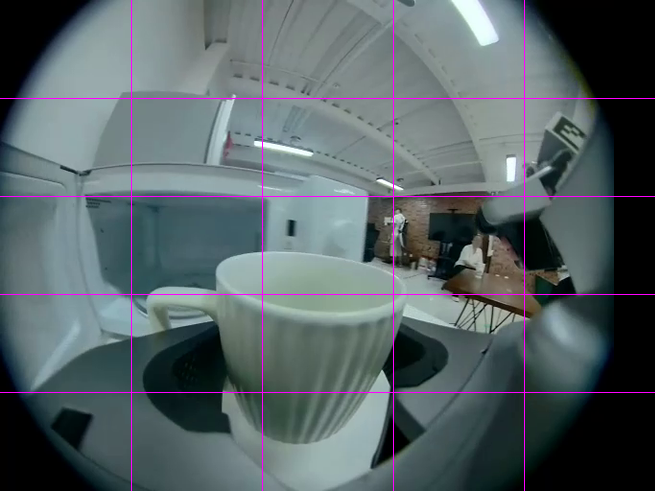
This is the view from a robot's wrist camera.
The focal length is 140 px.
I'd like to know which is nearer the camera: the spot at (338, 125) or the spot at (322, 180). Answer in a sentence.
When the spot at (338, 125) and the spot at (322, 180) are compared by distance to the camera, the closer is the spot at (322, 180).
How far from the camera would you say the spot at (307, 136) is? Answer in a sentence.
In this image, the depth of the spot at (307, 136) is roughly 2.72 m.
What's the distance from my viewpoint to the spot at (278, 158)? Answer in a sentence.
In this image, the depth of the spot at (278, 158) is roughly 3.37 m.
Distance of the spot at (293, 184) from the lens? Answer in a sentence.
Along the camera's viewing axis, the spot at (293, 184) is 0.19 m out.
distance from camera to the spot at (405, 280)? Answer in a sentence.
From where the picture was taken, the spot at (405, 280) is about 2.90 m away.
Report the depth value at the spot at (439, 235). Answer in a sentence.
From the viewpoint of this photo, the spot at (439, 235) is 2.98 m away.
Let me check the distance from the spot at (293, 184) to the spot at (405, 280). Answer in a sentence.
A straight line from the spot at (293, 184) to the spot at (405, 280) would be 3.64 m long.
